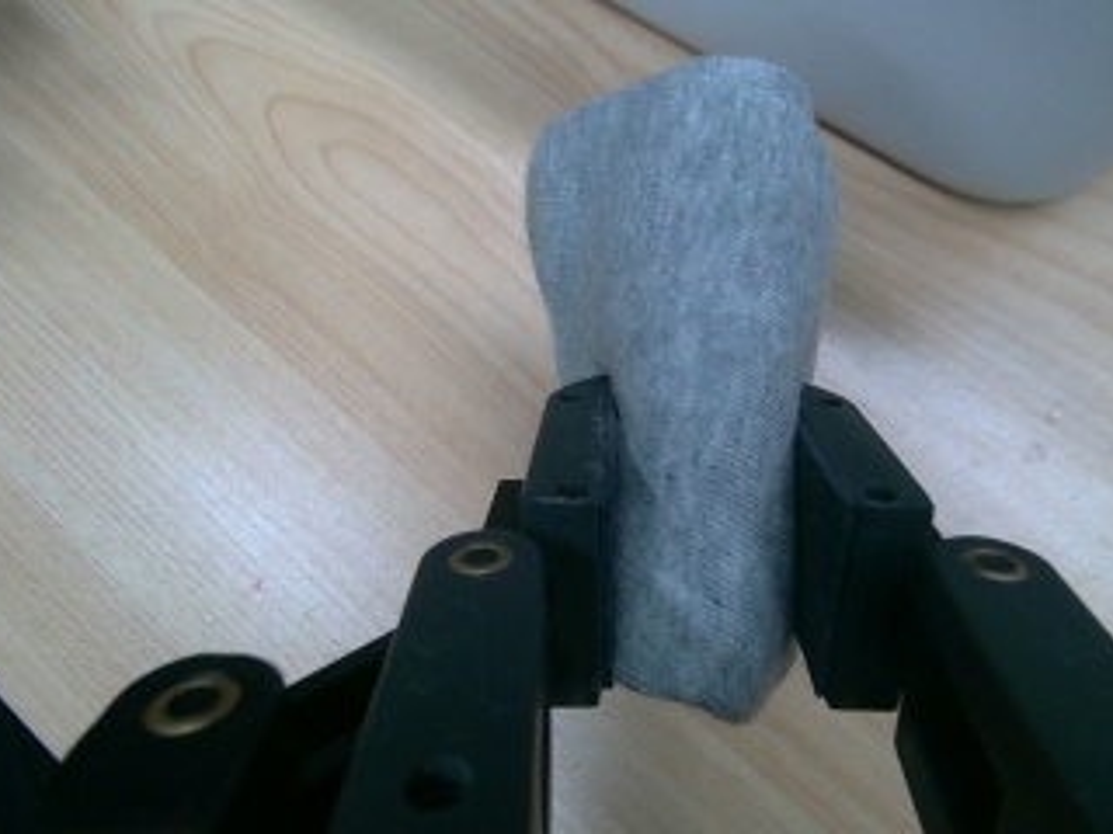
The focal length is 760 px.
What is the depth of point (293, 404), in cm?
17.3
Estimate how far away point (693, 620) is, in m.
0.08
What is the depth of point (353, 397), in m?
0.17
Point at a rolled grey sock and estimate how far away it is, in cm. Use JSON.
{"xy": [686, 328], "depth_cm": 8.1}
